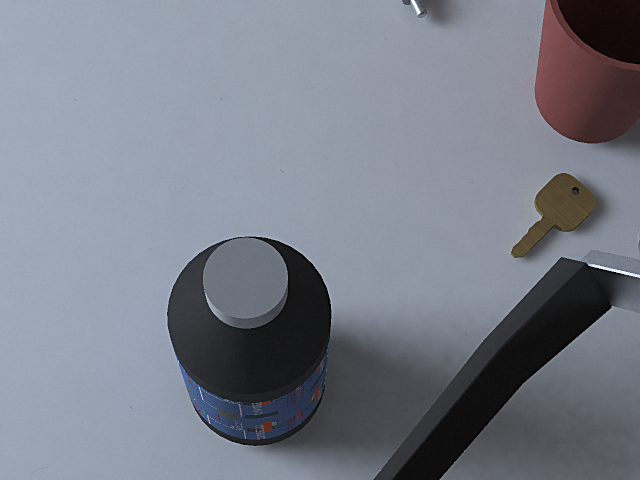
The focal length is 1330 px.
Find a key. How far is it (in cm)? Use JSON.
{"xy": [557, 210], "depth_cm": 63.6}
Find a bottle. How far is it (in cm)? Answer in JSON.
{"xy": [251, 338], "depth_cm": 48.4}
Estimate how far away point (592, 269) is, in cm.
35.7
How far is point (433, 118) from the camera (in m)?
0.655
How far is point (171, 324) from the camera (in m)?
0.508
